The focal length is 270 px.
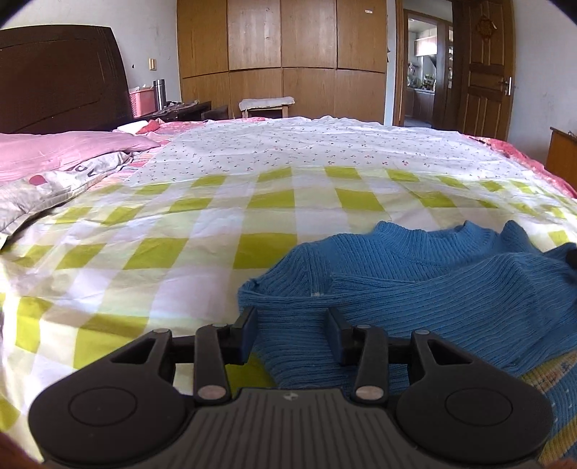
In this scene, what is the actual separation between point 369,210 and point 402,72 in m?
2.712

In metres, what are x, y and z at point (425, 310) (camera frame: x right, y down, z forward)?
(0.091, 0.040, 0.162)

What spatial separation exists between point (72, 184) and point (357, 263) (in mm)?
575

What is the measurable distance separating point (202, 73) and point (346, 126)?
5.152 ft

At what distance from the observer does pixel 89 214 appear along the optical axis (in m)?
0.337

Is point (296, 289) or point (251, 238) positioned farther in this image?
point (251, 238)

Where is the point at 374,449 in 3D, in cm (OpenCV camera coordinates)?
(1.7, 4.0, 4.1)

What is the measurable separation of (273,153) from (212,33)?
1.853 m

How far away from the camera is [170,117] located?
1.104 meters

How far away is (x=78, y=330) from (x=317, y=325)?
17.7 centimetres

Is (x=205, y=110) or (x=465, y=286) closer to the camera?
(x=465, y=286)

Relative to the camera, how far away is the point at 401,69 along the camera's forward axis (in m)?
2.079

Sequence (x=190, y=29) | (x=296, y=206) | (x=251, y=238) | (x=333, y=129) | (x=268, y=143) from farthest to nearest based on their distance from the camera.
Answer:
1. (x=190, y=29)
2. (x=333, y=129)
3. (x=268, y=143)
4. (x=296, y=206)
5. (x=251, y=238)

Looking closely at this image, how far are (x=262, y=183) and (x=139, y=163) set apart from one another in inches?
16.45

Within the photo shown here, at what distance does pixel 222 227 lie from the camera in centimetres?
27.8

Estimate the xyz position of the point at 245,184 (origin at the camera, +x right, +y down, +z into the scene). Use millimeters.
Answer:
(-67, -102, 401)

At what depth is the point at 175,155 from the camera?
609mm

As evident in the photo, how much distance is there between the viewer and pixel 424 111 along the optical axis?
14.136ft

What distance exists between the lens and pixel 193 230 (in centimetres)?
27.7

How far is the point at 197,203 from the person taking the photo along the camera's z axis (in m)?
0.344

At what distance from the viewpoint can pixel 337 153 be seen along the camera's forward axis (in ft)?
1.791

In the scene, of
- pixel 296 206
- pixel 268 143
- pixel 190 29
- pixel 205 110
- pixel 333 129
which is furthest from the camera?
pixel 190 29

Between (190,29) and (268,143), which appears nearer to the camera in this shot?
(268,143)
